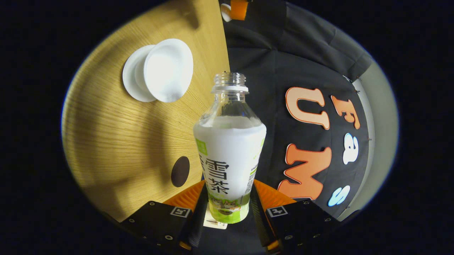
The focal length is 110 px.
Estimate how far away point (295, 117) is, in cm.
50.2
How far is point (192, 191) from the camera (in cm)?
10.0
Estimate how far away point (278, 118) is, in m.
0.531
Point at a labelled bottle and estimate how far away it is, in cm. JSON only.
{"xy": [229, 128], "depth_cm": 6.8}
